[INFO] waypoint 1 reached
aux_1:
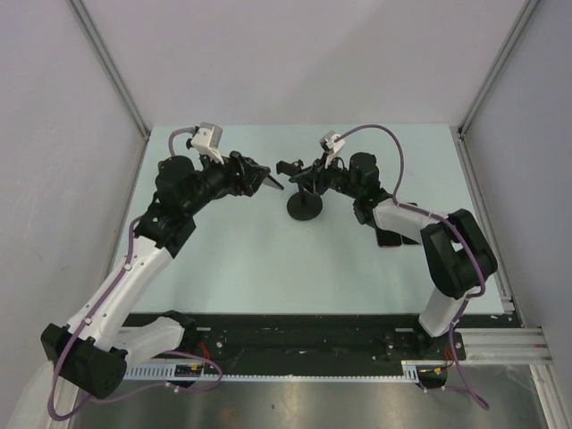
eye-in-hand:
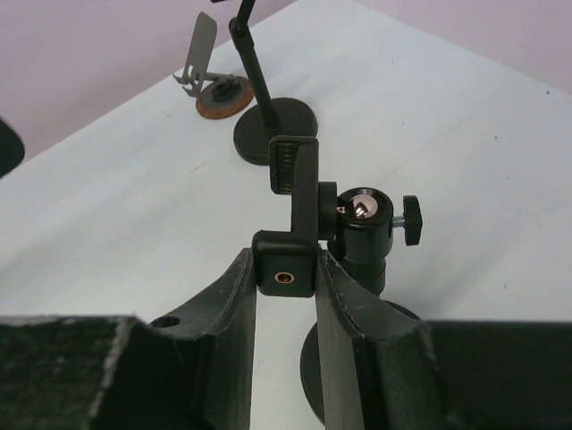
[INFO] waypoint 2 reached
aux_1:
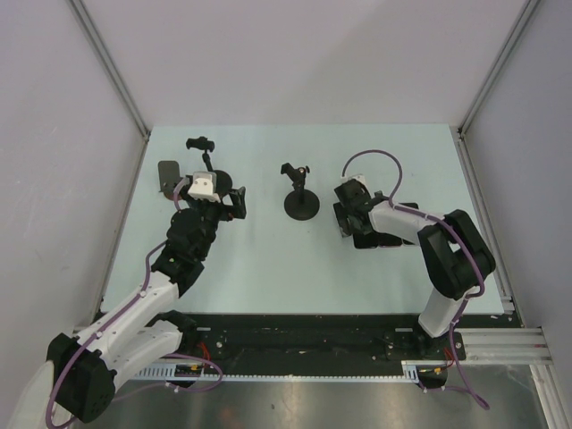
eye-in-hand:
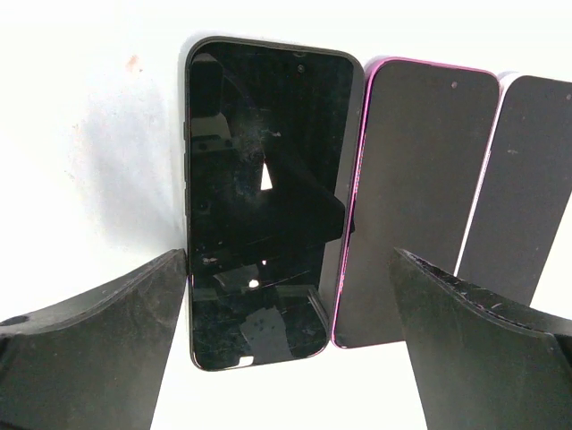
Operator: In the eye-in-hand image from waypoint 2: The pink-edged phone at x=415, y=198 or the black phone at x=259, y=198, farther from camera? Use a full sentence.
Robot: Of the pink-edged phone at x=415, y=198 and the black phone at x=259, y=198, the more remote from the camera is the pink-edged phone.
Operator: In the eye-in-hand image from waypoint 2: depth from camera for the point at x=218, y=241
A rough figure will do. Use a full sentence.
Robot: The distance from the camera to the point at x=218, y=241 is 150 mm.
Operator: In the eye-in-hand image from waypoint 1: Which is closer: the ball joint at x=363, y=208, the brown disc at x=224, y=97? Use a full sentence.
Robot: When the ball joint at x=363, y=208 and the brown disc at x=224, y=97 are compared by distance to the camera, the closer is the ball joint.
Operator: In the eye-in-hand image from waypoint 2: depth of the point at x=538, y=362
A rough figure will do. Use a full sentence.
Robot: By my estimate, the point at x=538, y=362 is 61 mm from the camera.
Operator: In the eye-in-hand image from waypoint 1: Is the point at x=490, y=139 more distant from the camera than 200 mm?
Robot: Yes
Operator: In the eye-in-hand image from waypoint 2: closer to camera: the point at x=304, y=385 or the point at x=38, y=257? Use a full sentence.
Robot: When the point at x=304, y=385 and the point at x=38, y=257 are compared by distance to the camera, the closer is the point at x=38, y=257.
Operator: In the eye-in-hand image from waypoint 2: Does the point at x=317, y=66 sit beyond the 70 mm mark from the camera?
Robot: Yes
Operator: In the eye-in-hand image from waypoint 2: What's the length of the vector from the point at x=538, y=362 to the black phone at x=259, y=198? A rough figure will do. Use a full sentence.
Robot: The segment joining the point at x=538, y=362 and the black phone at x=259, y=198 has a length of 110 mm.
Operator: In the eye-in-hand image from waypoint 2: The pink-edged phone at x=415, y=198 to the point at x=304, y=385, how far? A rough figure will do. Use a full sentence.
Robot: Measured in 3D, the distance from the pink-edged phone at x=415, y=198 to the point at x=304, y=385 is 120 mm.
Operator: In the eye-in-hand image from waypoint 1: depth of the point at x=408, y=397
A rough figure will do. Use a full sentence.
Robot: From where the picture was taken, the point at x=408, y=397 is about 41 mm away.
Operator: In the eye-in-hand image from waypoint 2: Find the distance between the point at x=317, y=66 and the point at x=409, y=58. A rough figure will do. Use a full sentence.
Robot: Between the point at x=317, y=66 and the point at x=409, y=58, the distance is 44 mm.
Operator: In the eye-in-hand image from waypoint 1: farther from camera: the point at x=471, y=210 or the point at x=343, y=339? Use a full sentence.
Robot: Between the point at x=471, y=210 and the point at x=343, y=339, the greater distance from the camera belongs to the point at x=471, y=210.
